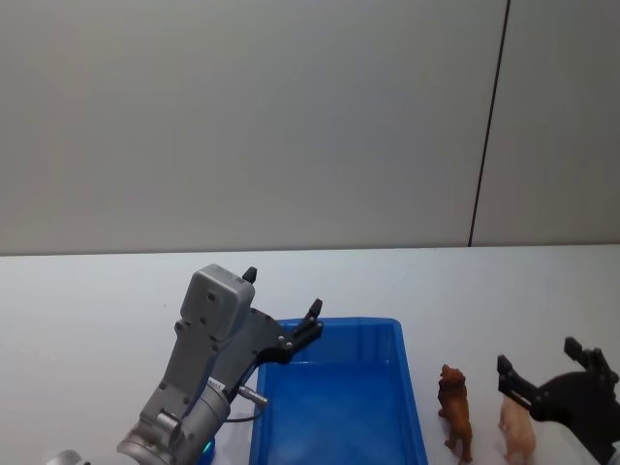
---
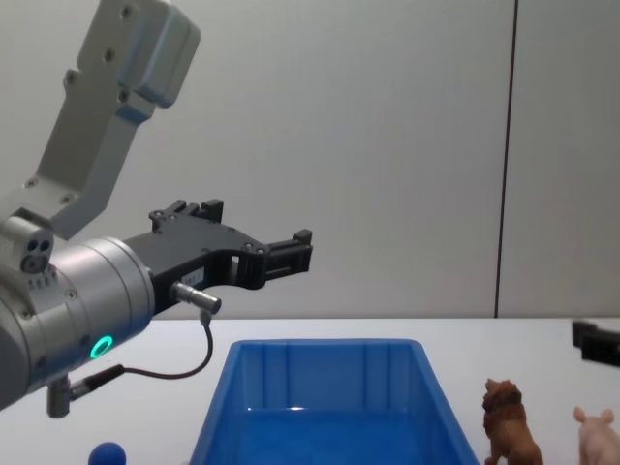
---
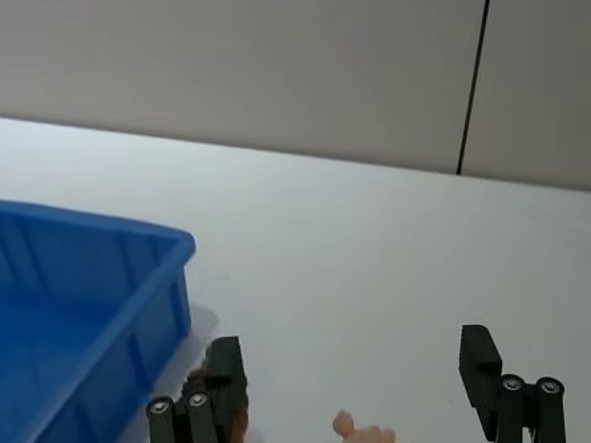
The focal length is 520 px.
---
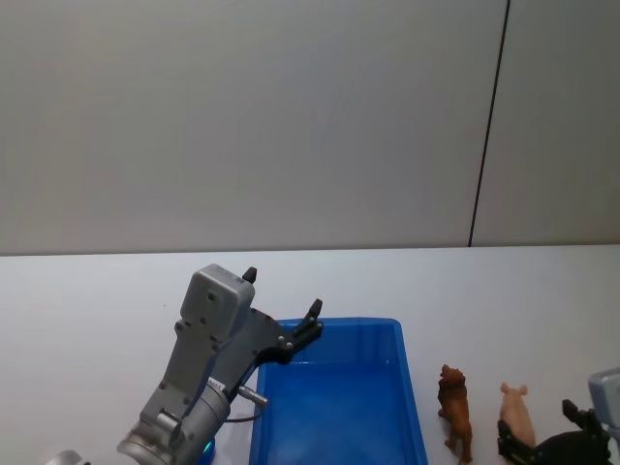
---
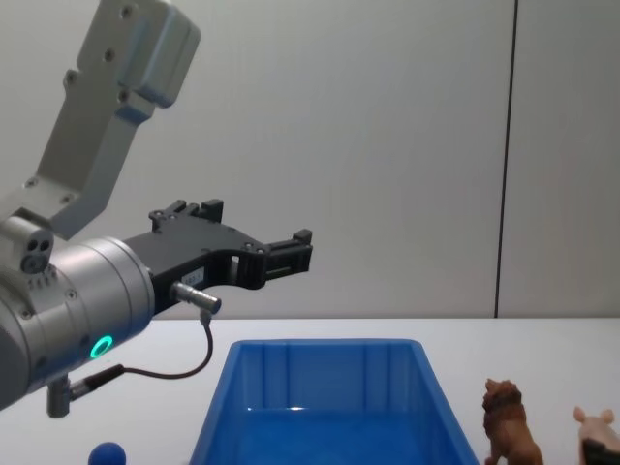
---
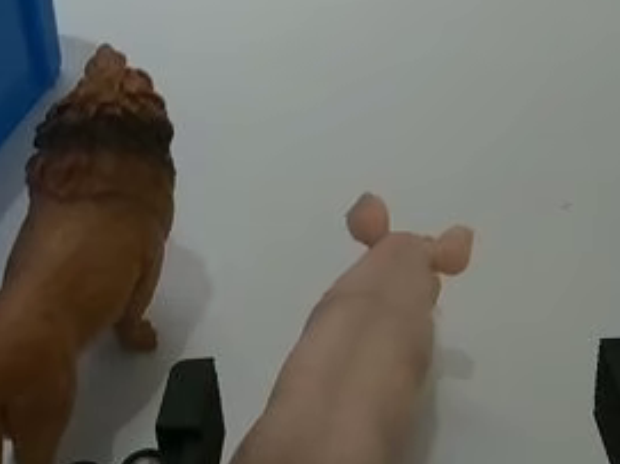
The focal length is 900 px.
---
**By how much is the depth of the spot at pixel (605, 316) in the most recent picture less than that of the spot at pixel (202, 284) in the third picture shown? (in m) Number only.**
0.154

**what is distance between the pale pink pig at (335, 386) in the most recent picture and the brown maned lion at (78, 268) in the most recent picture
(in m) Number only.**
0.060

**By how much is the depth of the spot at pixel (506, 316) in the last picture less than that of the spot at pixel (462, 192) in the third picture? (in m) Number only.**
0.257

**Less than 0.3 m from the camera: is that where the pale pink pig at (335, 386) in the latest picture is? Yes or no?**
yes

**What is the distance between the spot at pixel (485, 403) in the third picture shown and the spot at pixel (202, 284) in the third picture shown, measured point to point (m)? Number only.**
0.291

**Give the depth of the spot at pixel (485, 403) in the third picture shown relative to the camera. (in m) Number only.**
0.150

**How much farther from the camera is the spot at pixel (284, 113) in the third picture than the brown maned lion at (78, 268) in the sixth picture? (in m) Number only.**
0.375

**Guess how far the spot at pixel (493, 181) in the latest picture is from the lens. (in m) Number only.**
0.296

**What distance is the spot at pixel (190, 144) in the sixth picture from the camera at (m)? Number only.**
0.302

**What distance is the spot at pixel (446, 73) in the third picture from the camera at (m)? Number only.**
0.498

